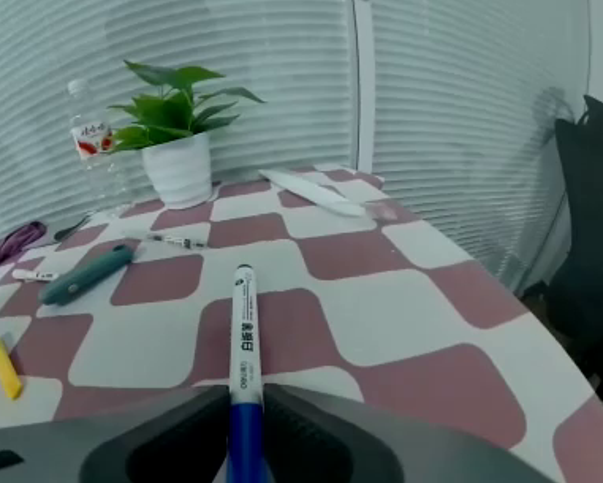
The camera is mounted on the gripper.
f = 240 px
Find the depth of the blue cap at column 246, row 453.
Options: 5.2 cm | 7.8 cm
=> 7.8 cm
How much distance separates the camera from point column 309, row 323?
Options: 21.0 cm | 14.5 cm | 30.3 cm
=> 14.5 cm
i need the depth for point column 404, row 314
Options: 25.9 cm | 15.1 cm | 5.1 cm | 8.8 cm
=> 15.1 cm
